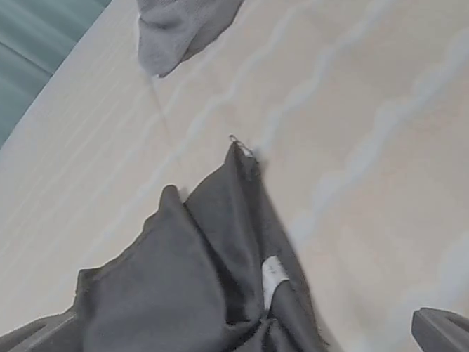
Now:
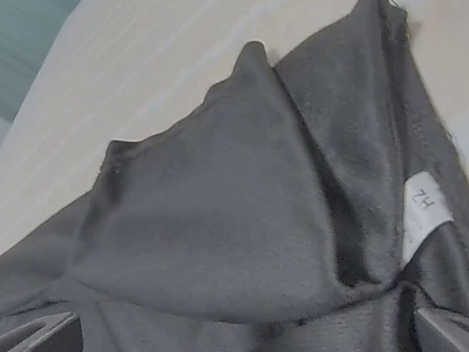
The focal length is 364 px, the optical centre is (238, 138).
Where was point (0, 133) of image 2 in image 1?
out of view
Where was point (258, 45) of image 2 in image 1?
[173, 187]
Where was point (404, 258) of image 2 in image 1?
[266, 306]
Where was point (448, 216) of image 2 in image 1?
[284, 277]
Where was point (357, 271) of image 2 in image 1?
[239, 319]
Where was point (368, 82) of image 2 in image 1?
[236, 210]
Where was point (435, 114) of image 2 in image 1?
[276, 221]
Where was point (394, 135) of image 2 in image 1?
[253, 239]
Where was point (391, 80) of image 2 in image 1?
[250, 206]
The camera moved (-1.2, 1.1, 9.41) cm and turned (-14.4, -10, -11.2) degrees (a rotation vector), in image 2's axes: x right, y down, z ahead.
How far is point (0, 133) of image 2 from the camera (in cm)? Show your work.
Match in image 1: out of view, so can't triangulate
Estimated depth ≈ 226.1 cm
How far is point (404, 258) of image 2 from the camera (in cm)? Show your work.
Match in image 1: (266, 306)
Lens distortion: too large to triangulate
Estimated depth ≈ 9.0 cm
